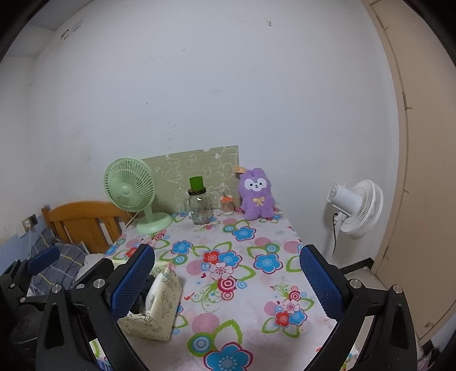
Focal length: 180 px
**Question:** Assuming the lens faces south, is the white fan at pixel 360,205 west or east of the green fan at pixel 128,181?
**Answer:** West

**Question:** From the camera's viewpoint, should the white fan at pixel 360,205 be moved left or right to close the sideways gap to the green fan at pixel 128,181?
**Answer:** Left

